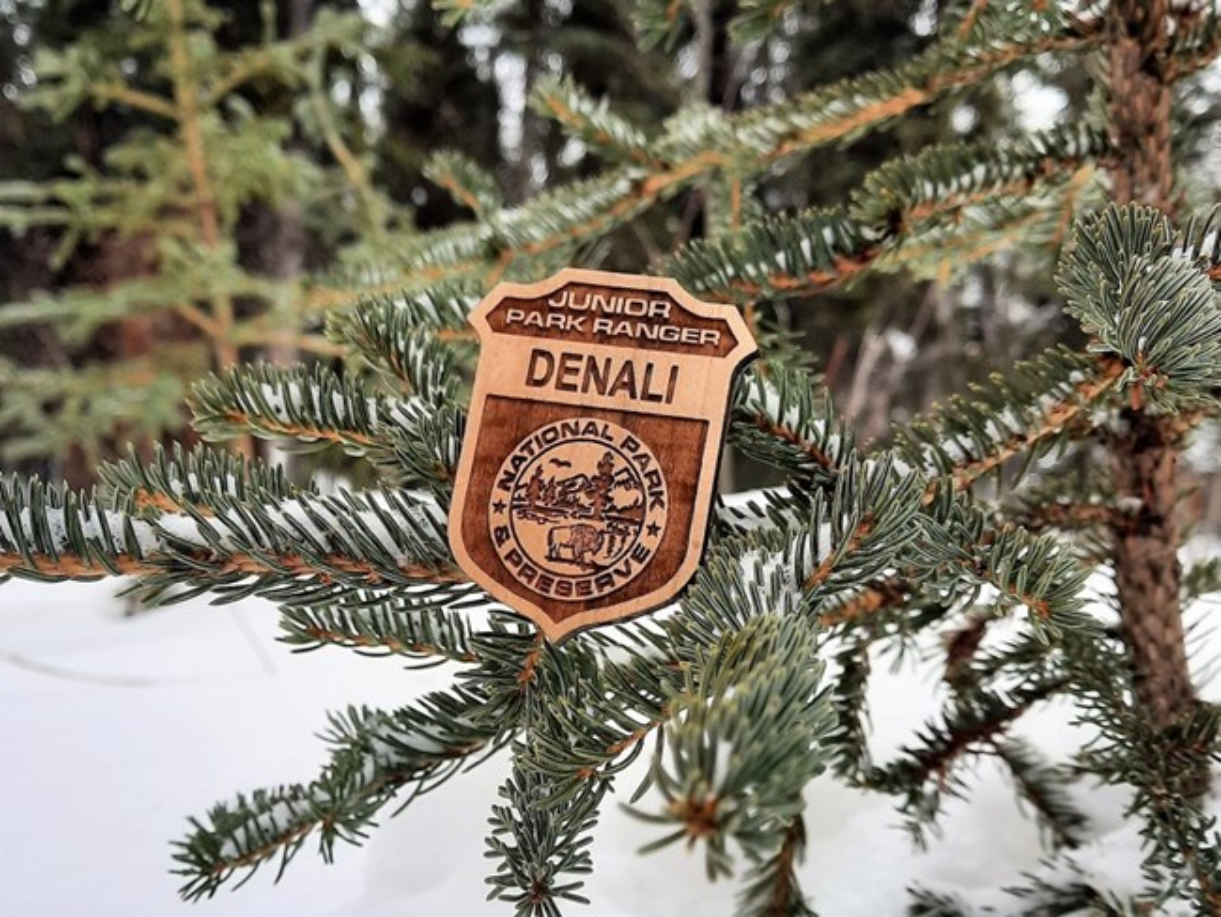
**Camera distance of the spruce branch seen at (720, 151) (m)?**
0.294 meters

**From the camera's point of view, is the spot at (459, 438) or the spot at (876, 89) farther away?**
the spot at (876, 89)

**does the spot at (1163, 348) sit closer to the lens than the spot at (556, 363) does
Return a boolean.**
true

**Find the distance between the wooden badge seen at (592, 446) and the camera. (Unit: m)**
0.196 meters

